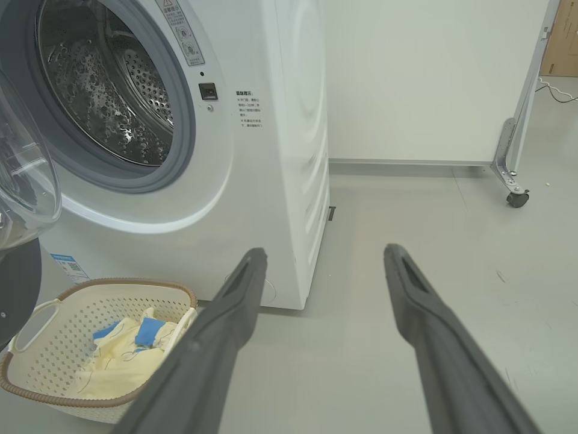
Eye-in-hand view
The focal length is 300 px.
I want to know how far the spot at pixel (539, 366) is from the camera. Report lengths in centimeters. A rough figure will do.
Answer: About 49 cm.
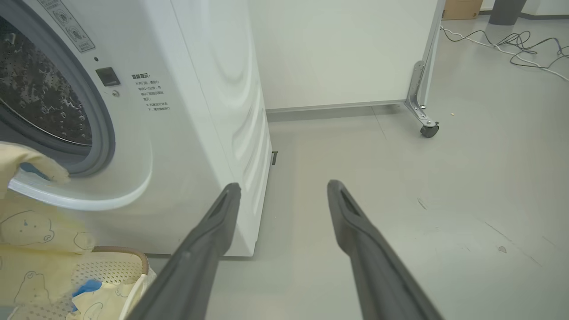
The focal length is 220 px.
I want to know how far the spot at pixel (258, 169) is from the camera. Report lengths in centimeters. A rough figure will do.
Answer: About 61 cm.
